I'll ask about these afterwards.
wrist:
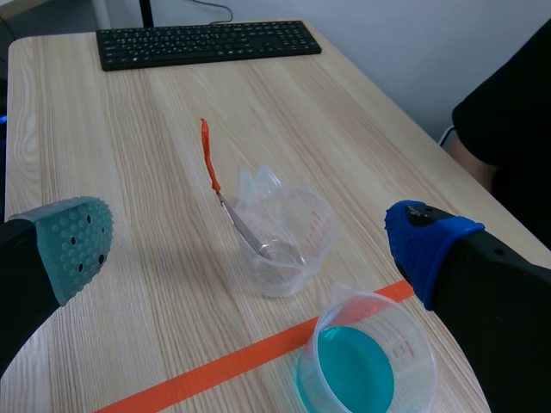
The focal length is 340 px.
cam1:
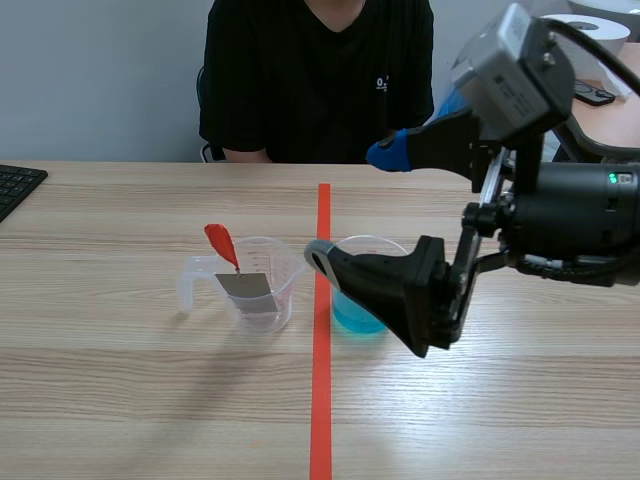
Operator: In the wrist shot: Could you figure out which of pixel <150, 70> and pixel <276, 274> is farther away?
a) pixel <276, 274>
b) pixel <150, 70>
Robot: b
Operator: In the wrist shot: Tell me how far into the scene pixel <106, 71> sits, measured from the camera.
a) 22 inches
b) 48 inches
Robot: a
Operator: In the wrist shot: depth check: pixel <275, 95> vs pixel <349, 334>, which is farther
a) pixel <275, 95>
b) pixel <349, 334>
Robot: a
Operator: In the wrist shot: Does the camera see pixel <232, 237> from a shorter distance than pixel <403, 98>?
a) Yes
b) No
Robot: a
